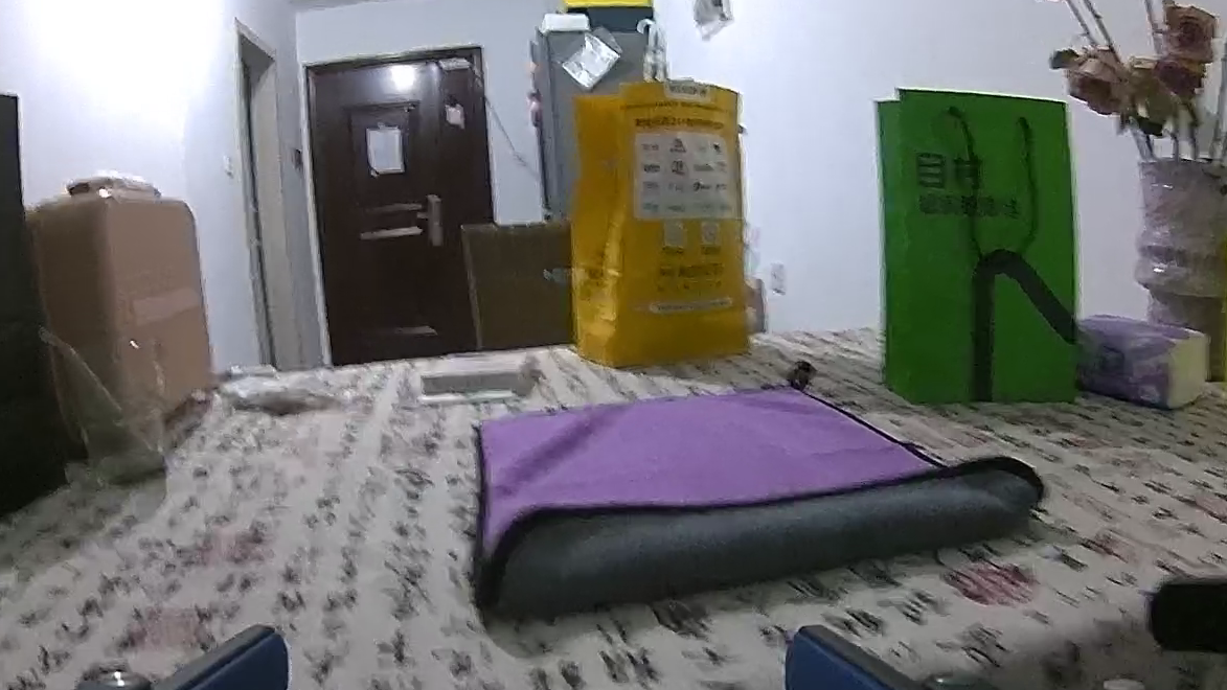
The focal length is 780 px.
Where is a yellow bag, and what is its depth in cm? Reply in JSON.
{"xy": [658, 225], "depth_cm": 78.7}
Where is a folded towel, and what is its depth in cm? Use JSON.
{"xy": [710, 465], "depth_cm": 48.6}
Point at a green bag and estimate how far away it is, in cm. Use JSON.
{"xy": [977, 246], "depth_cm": 57.2}
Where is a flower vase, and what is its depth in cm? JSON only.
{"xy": [1181, 235], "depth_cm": 59.8}
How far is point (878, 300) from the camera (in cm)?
163.1
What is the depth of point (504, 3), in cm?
447.1
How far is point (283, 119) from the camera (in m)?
4.259
